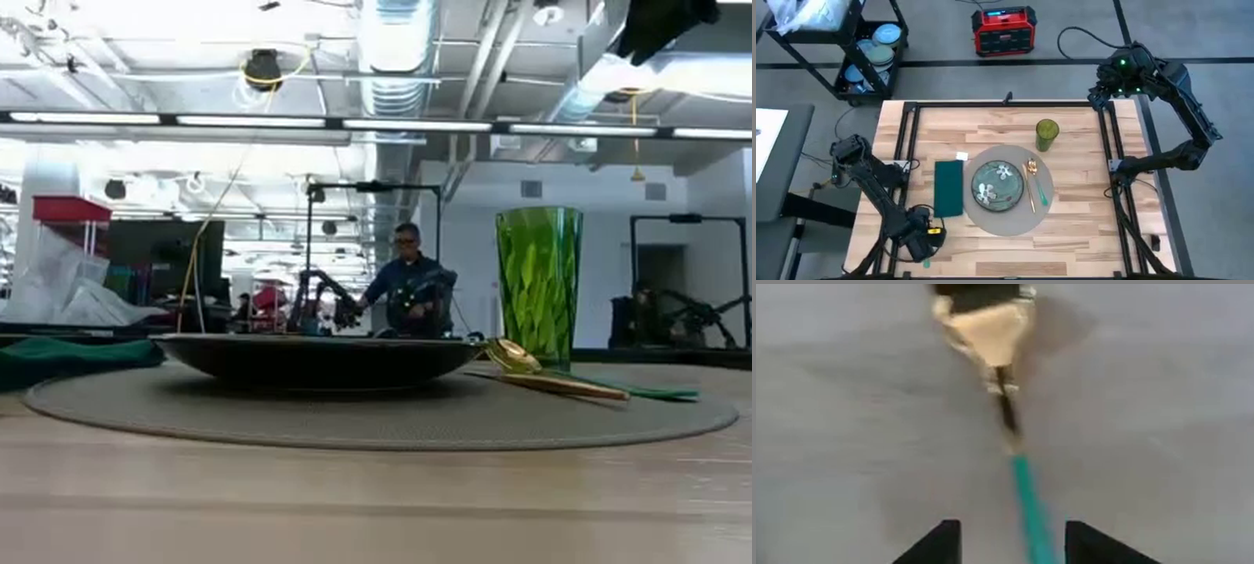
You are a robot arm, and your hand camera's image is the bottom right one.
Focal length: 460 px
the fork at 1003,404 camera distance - 5.7 inches
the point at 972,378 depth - 5.6 inches
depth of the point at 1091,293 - 5.3 inches
